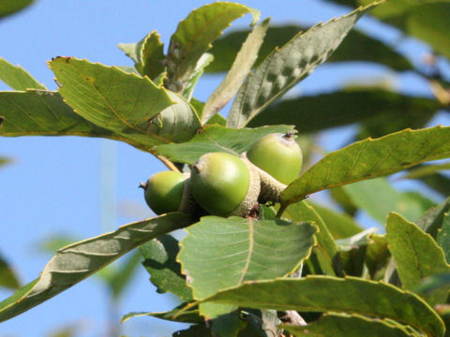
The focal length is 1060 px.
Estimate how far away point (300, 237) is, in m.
0.29
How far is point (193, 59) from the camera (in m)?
0.37
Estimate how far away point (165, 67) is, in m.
0.37
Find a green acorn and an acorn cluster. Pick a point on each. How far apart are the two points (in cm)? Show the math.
Green acorn: pixel (224, 184), depth ≈ 30.5 cm
Acorn cluster: pixel (228, 180), depth ≈ 30.5 cm
Difference across the image ≈ 0.2 cm
Depth difference = 30.5 − 30.5 = 0.0 cm
Straight-line distance = √(difference across the image² + depth difference²) = √(0.2² + 0.0²) = 0.2 cm
